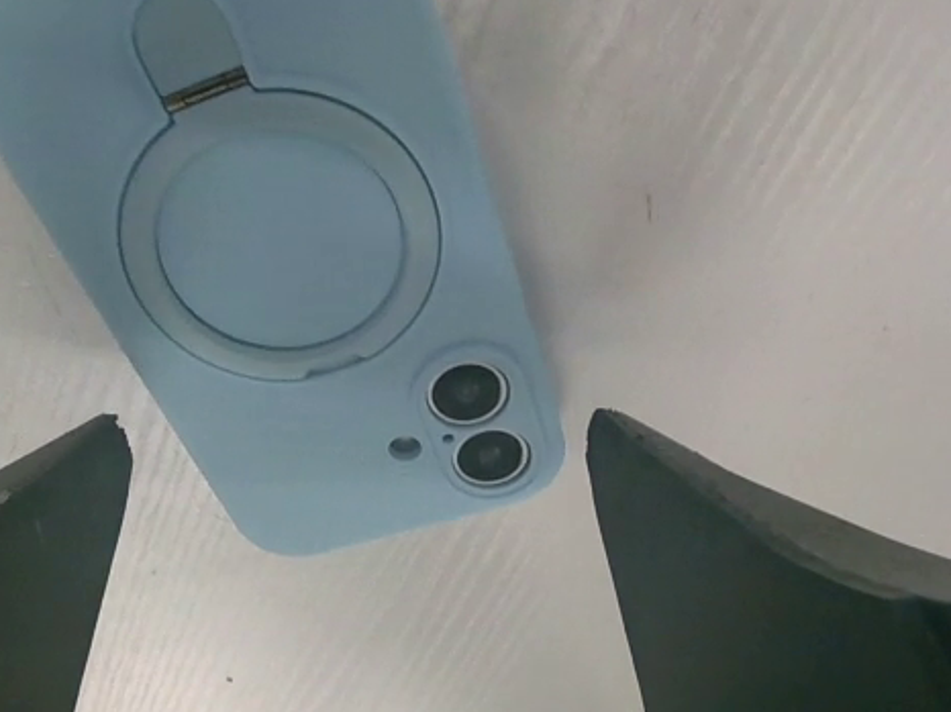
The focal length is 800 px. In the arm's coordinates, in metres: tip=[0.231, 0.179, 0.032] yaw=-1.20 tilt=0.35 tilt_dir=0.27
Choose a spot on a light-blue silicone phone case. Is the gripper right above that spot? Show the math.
Light-blue silicone phone case: pixel (184, 27)
Where the gripper would land: (357, 401)
Gap right in the image ~ -0.025 m
Gap up in the image ~ 0.070 m
Image right, in the arm's axes = (cos(yaw), sin(yaw)) = (cos(-1.20), sin(-1.20)) = (0.362, -0.932)
Image up, in the arm's axes = (-sin(yaw), cos(yaw)) = (0.932, 0.362)
Move = gap right * image right + gap up * image up = -0.025 * (0.362, -0.932) + 0.070 * (0.932, 0.362) = (0.056, 0.049) m
Goal = tip + move = (0.231, 0.179) + (0.056, 0.049) = (0.287, 0.228) m
Distance to move = sqrt(0.056**2 + 0.049**2) = 0.074 m
Lined up (within 0.02 m)? 0.074 >= 0.02, so no
